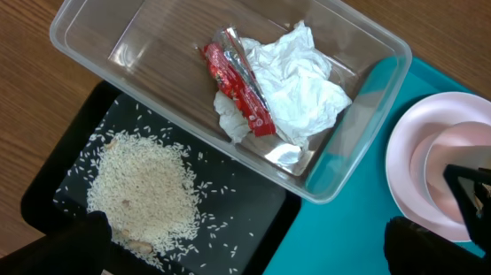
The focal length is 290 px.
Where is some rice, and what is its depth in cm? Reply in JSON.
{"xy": [145, 183], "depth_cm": 35.3}
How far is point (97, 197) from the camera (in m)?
0.349
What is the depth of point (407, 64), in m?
0.284
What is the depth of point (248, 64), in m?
0.325
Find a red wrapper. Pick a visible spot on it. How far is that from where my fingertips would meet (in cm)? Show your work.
Where the fingertips would meet: pixel (246, 228), depth ≈ 9.5 cm
Red wrapper: pixel (234, 81), depth ≈ 32.5 cm
Ahead = object depth - fingertip depth = 32.5 - 9.5 = 23.0 cm
Right of the fingertips ≈ -1.6 cm
Down from the fingertips ≈ -8.4 cm
Total distance = √(ahead² + right² + down²) = √(23.0² + (-1.6)² + (-8.4)²) = 24.5 cm
